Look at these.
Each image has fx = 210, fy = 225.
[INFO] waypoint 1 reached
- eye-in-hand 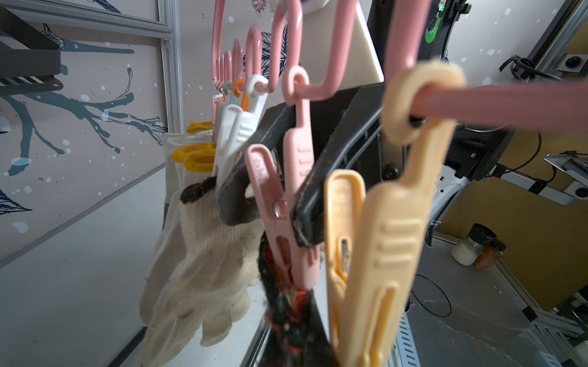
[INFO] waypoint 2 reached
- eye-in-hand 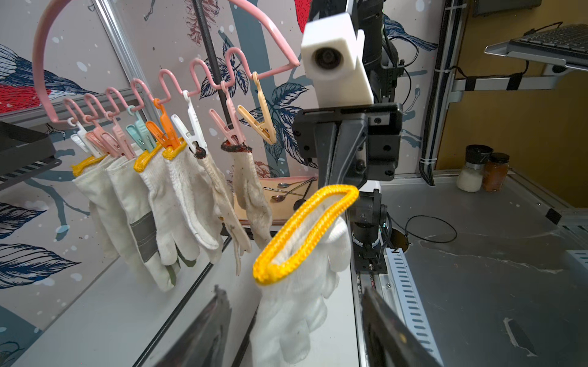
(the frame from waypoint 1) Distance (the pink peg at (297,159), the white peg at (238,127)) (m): 0.058
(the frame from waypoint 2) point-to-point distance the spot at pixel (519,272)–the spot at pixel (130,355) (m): 0.812
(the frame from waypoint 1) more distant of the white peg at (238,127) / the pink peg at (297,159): white peg
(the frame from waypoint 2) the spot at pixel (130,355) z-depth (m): 0.410
